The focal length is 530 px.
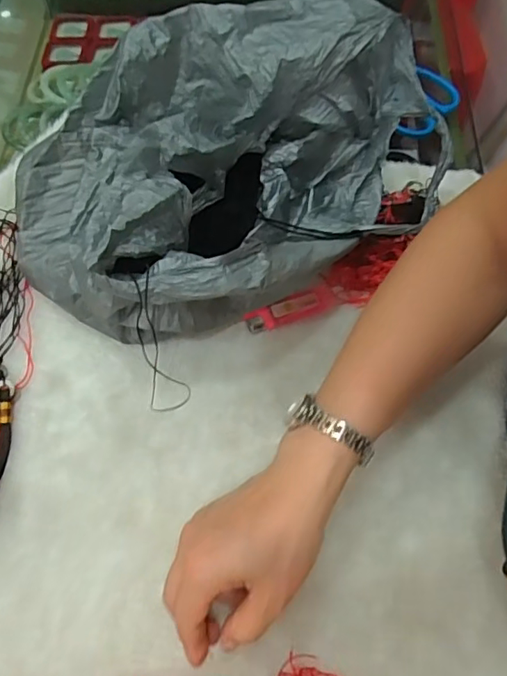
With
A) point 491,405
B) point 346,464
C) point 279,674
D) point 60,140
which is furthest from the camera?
point 491,405

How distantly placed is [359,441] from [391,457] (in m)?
0.11

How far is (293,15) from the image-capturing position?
38.6cm

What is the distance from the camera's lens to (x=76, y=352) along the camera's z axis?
0.43 m

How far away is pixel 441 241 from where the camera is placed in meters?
0.33

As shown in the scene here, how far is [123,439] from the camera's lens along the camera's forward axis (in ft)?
1.35

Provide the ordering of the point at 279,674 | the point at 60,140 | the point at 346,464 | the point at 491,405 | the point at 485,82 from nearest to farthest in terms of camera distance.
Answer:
1. the point at 346,464
2. the point at 279,674
3. the point at 60,140
4. the point at 491,405
5. the point at 485,82

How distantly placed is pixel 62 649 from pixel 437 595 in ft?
0.84

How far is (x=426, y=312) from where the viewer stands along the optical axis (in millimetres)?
322

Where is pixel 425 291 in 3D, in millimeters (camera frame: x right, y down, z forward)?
(104, -29, 323)

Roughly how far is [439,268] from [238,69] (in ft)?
0.71

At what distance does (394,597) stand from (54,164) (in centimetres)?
41.2

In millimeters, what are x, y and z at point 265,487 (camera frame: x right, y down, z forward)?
(7, 90, 330)

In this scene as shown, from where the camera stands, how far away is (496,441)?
432 millimetres

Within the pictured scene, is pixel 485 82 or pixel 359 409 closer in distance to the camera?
pixel 359 409

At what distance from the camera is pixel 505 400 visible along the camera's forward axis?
17.52 inches

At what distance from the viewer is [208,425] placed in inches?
16.55

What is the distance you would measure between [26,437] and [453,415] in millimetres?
335

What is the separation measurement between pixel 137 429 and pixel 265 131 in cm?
26.4

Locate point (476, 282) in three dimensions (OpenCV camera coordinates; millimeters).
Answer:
(134, -35, 324)

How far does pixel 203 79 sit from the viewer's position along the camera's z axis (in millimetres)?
408

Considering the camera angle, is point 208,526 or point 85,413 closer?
point 208,526

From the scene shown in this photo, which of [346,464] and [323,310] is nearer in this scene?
[346,464]
